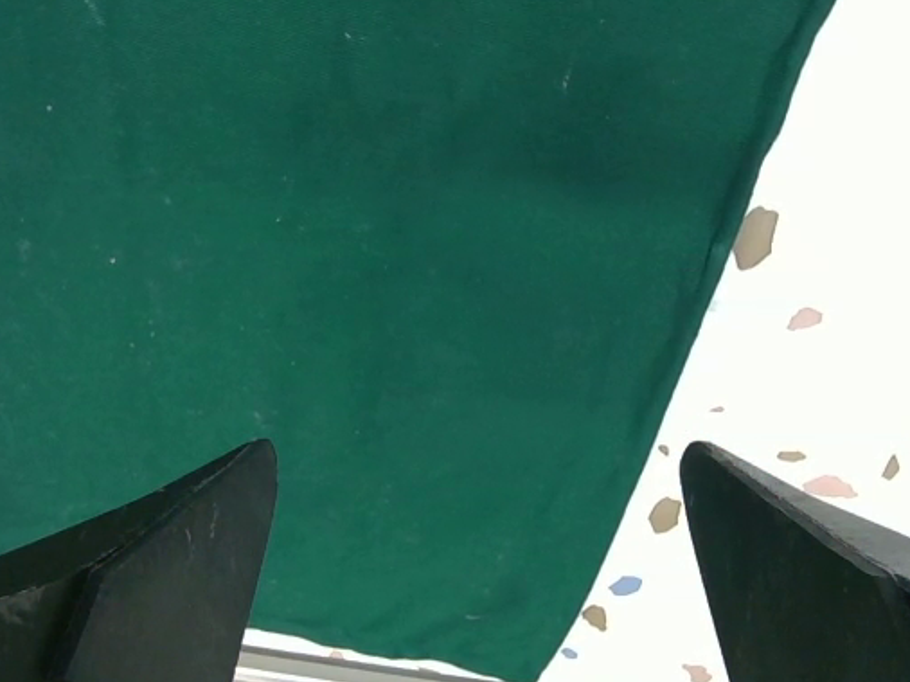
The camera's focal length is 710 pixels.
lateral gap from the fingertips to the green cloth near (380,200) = 3.0 cm left.
